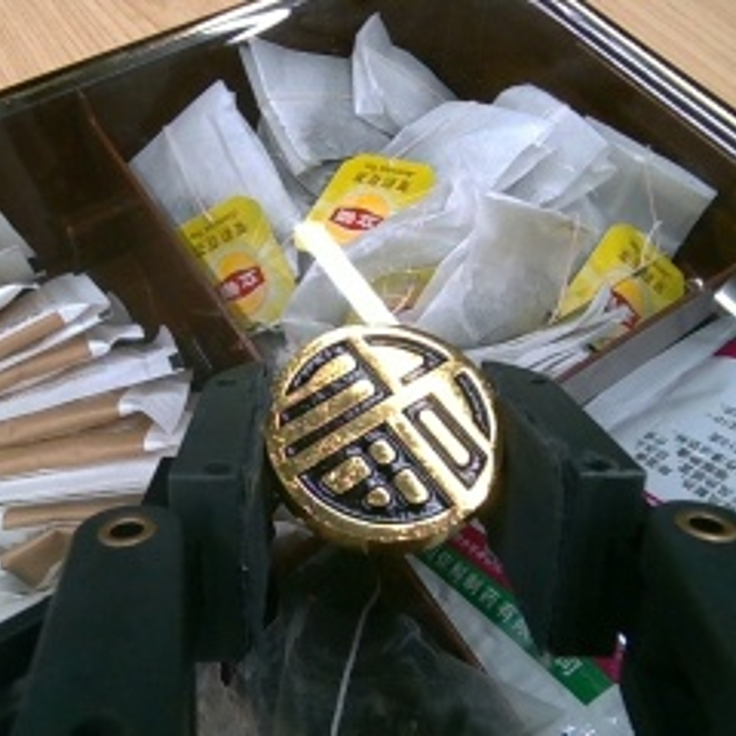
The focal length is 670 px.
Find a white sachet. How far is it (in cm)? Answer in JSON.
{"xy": [302, 90], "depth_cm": 18.0}
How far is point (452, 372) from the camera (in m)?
0.086
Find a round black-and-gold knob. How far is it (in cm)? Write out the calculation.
Location: (384, 427)
Edges: (268, 429), (497, 446)
Size in the image = √((497 - 268)² + (446 - 429)²) = 230 px
Physical size ≈ 2.8 cm
Distance from the camera = focal length × physical size / size in the image = 670 × 2.8 / 230 = 8.2 cm
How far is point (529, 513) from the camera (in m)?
0.078
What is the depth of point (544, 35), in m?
0.186
